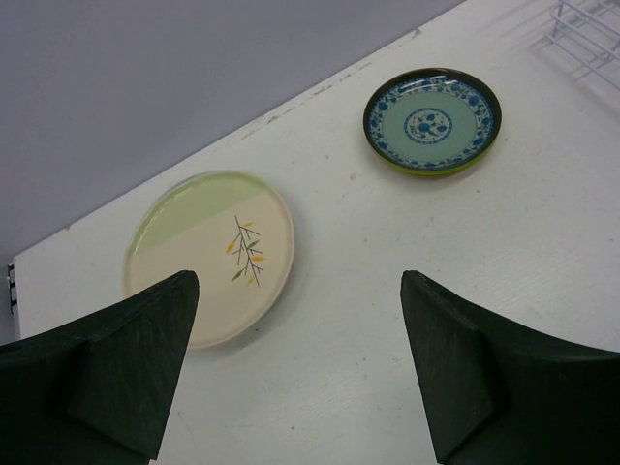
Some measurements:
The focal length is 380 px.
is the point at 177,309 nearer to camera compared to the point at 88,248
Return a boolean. True
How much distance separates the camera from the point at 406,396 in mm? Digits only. 348
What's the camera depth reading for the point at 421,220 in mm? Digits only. 410
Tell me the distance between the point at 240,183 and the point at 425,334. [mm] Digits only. 381
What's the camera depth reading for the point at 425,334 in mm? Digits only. 118
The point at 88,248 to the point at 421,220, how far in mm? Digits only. 432
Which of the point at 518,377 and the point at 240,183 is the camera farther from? point at 240,183
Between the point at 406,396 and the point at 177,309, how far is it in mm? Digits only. 284
